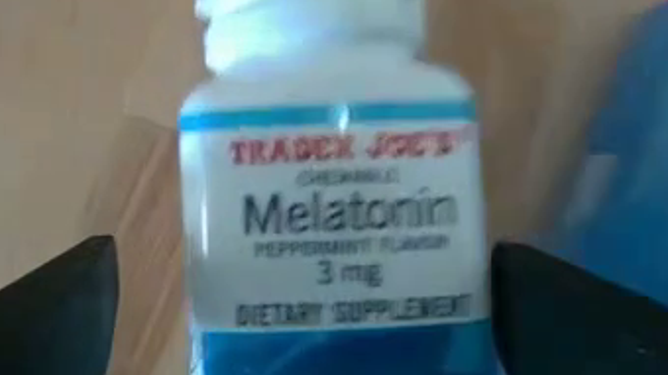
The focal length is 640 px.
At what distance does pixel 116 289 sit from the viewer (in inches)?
4.01

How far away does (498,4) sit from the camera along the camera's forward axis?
143mm

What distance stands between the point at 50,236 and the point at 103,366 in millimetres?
44

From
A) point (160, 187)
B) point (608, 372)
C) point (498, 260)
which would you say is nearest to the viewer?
point (608, 372)

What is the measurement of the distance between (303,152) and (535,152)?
0.065 meters

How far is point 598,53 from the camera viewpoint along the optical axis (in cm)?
14.5

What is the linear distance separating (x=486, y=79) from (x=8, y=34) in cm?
10.4

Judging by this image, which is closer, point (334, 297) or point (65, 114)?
point (334, 297)

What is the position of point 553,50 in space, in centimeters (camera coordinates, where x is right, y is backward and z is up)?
(4.7, -14.4, 3.0)

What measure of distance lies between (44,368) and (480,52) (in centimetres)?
10.8

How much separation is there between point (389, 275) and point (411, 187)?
14 millimetres

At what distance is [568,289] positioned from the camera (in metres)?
0.090

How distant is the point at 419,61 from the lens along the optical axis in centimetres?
10.5

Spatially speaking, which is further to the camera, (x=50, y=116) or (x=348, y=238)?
(x=50, y=116)

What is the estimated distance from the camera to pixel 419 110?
100mm

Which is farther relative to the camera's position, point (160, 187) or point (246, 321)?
point (160, 187)

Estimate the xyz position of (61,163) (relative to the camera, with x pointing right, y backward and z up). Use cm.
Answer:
(-5.8, -12.9, 0.5)

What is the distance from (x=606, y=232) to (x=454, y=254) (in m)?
0.028

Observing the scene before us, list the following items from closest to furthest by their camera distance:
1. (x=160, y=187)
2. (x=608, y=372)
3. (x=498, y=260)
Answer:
(x=608, y=372), (x=498, y=260), (x=160, y=187)

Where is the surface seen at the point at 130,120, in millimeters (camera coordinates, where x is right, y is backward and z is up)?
(-43, -131, 14)

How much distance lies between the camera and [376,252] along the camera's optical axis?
3.86 inches

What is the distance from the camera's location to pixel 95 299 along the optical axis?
0.294 ft

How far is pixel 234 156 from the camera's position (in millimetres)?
97
